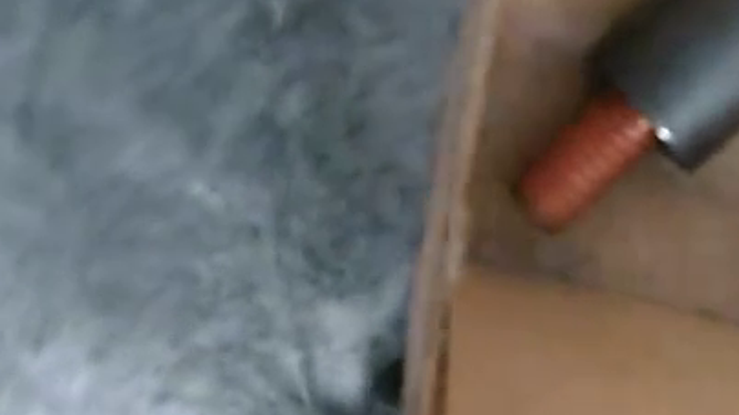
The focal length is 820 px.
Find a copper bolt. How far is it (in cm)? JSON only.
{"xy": [595, 147], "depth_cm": 9.1}
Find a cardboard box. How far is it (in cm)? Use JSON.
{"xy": [734, 383], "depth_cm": 8.9}
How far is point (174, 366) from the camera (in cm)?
11.3
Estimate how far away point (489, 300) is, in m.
0.09
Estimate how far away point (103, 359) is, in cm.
11.2
